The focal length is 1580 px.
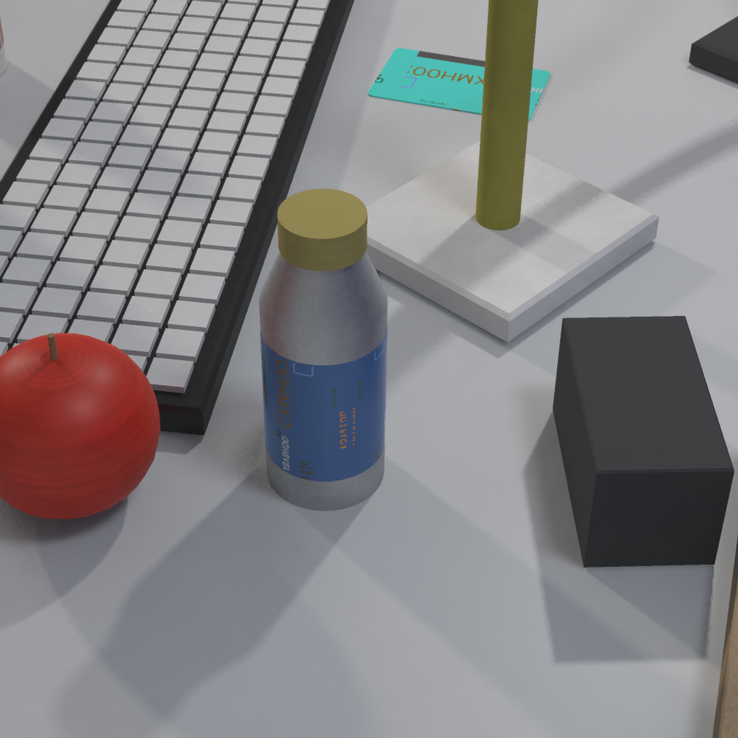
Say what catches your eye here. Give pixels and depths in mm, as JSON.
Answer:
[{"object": "card", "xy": [441, 81], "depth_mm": 828}, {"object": "box", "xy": [640, 443], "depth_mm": 542}]

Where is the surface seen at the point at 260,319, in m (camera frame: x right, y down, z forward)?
(-0.037, -0.017, 0.546)

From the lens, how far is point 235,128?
0.759 m

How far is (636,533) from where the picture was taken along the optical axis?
55.0cm

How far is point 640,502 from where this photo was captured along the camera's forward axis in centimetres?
54.0

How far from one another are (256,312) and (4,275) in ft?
0.351

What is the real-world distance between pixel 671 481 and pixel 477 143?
0.268 m

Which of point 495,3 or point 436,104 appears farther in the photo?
point 436,104

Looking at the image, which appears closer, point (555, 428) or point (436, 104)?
point (555, 428)

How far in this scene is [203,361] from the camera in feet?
2.055

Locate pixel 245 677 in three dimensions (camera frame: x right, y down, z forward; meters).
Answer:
(-0.041, 0.102, 0.521)

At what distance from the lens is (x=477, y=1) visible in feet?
2.956

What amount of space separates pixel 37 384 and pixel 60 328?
0.099m

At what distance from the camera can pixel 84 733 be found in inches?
19.81

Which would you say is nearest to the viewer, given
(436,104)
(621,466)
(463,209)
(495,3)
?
(621,466)

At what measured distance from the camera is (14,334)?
637 mm

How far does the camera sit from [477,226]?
0.699 metres

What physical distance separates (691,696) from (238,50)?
447mm
